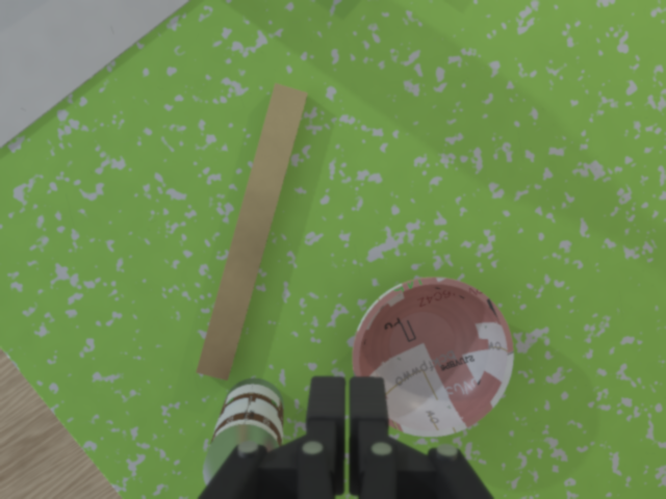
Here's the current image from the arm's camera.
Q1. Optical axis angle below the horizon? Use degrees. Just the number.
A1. 83

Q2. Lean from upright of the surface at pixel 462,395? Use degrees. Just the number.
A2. 41

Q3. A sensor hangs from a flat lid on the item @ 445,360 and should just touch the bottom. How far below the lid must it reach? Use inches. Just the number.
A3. 1.5

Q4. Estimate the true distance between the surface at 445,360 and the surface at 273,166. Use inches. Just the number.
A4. 8.1

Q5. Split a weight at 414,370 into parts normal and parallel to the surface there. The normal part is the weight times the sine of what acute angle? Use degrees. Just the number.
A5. 89

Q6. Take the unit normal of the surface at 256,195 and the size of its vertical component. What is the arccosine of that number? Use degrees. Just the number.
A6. 0

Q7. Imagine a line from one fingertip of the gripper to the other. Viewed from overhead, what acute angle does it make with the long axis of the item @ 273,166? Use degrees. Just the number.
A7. 74

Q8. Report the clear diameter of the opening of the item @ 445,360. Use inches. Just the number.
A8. 4.3

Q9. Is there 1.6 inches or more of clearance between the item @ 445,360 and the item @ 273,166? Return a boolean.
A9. True

